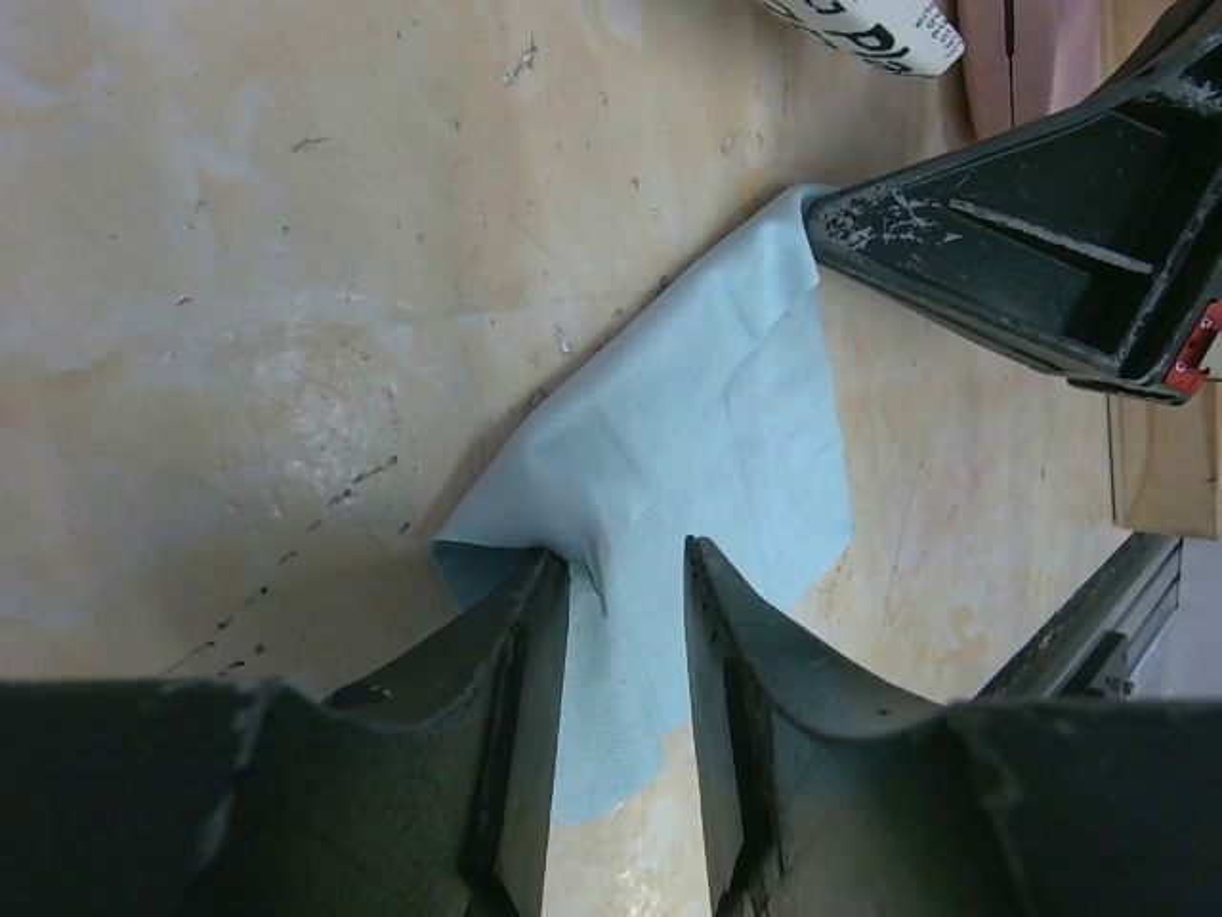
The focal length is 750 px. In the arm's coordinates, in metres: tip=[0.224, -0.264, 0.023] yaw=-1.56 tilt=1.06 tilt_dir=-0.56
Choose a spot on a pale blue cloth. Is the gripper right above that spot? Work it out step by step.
Pale blue cloth: at (697, 428)
Spot straight below the gripper: (597, 550)
Gap right in the image ≈ 0.034 m
Gap up in the image ≈ 0.026 m
Image right, in the arm's axes = (cos(yaw), sin(yaw)) = (cos(-1.56), sin(-1.56)) = (0.011, -1.000)
Image up, in the arm's axes = (-sin(yaw), cos(yaw)) = (1.000, 0.011)
Move = gap right * image right + gap up * image up = 0.034 * (0.011, -1.000) + 0.026 * (1.000, 0.011) = (0.026, -0.034) m
New position = tip + move = (0.224, -0.264) + (0.026, -0.034) = (0.250, -0.298) m
Length of the move = sqrt(0.026^2 + (-0.034)^2) = 0.043 m
Lined up (within 0.02 m)? 0.043 >= 0.02, so no
